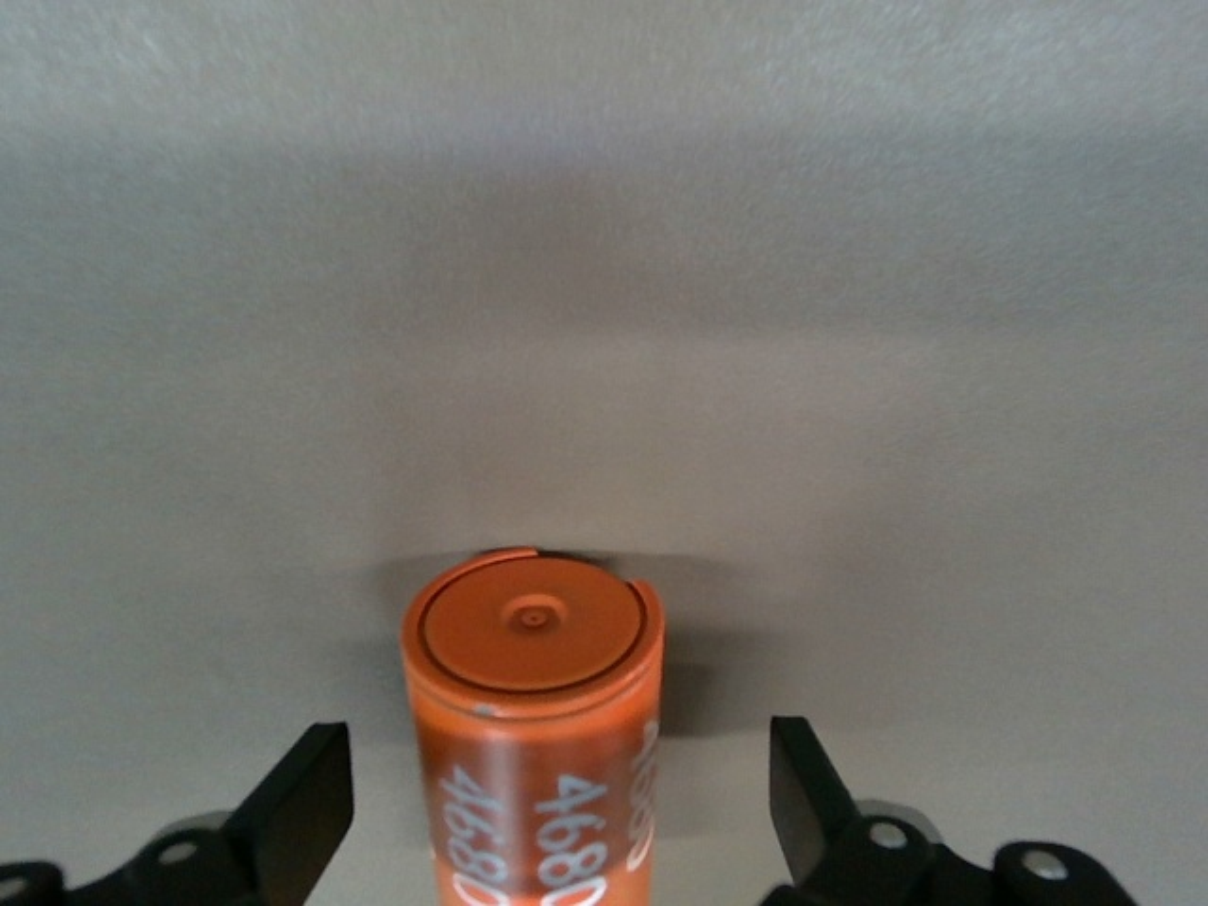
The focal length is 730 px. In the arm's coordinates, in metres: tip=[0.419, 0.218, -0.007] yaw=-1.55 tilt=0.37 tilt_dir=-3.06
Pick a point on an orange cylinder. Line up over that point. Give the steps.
Orange cylinder: at (531, 646)
Where the gripper would land: (564, 726)
Gap right in the picture ~ -0.002 m
Gap up in the picture ~ 0.045 m
Picture right, in the arm's axes = (cos(yaw), sin(yaw)) = (cos(-1.55), sin(-1.55)) = (0.021, -1.000)
Picture up, in the arm's axes = (-sin(yaw), cos(yaw)) = (1.000, 0.021)
Move = gap right * picture right + gap up * picture up = -0.002 * (0.021, -1.000) + 0.045 * (1.000, 0.021) = (0.045, 0.003) m
New position = tip + move = (0.419, 0.218) + (0.045, 0.003) = (0.464, 0.221) m
Length of the move = sqrt(0.045**2 + 0.003**2) = 0.045 m
Lined up before moving (within 0.02 m)? 0.045 >= 0.02, so no
